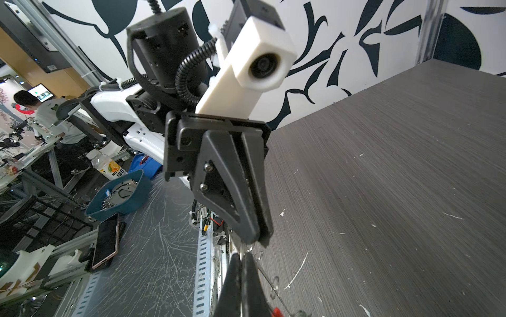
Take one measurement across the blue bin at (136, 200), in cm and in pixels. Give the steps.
Actual size ≈ 26.7 cm
Opposite edges: (85, 211), (150, 184)
Apparent size = √((150 - 85)² + (211 - 184)²) = 70 px
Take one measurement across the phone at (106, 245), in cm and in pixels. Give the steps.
Actual size ≈ 16.1 cm
Opposite edges: (104, 262), (111, 216)
Apparent size = √((111 - 104)² + (262 - 216)²) = 47 px
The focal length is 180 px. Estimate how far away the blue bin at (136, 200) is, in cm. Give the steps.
Depth = focal length · actual size / apparent size = 180 · 26.7 / 70 = 68.7 cm
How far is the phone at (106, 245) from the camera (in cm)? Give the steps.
Depth = focal length · actual size / apparent size = 180 · 16.1 / 47 = 61.7 cm
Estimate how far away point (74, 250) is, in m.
0.650
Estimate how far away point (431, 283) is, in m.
0.261
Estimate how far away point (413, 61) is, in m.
0.636
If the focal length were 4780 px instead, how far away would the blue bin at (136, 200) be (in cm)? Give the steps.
Depth = focal length · actual size / apparent size = 4780 · 26.7 / 70 = 1823.2 cm
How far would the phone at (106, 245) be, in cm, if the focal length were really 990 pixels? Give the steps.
Depth = focal length · actual size / apparent size = 990 · 16.1 / 47 = 339.1 cm
